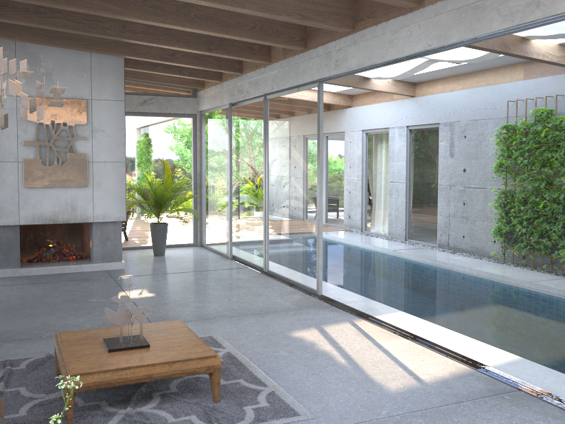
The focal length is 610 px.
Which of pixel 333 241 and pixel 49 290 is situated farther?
pixel 333 241

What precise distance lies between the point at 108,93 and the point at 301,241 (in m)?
3.94

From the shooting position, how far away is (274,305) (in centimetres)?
735

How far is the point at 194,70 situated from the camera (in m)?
10.5

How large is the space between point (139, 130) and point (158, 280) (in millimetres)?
4093

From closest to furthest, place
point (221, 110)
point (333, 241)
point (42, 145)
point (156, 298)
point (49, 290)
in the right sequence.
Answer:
point (156, 298) < point (49, 290) < point (42, 145) < point (221, 110) < point (333, 241)

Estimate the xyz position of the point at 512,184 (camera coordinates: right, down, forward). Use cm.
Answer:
(381, -46, 1003)

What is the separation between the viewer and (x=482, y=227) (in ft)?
35.9

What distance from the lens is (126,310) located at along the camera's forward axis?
460 centimetres

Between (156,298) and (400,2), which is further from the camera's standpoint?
(156,298)

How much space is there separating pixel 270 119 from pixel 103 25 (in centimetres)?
273

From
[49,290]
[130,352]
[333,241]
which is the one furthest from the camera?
[333,241]

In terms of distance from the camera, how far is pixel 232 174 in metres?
10.9

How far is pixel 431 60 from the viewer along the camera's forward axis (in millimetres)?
10301

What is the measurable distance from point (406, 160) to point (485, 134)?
8.01 ft

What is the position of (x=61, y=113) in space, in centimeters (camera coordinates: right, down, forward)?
(-335, -150, 924)

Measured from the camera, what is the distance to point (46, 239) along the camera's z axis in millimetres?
11289

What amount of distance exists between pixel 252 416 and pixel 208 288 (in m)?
4.29

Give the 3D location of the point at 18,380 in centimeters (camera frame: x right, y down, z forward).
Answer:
(-207, 131, 482)

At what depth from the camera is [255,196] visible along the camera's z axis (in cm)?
985

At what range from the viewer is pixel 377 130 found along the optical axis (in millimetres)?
14078

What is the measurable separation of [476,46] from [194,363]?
600cm
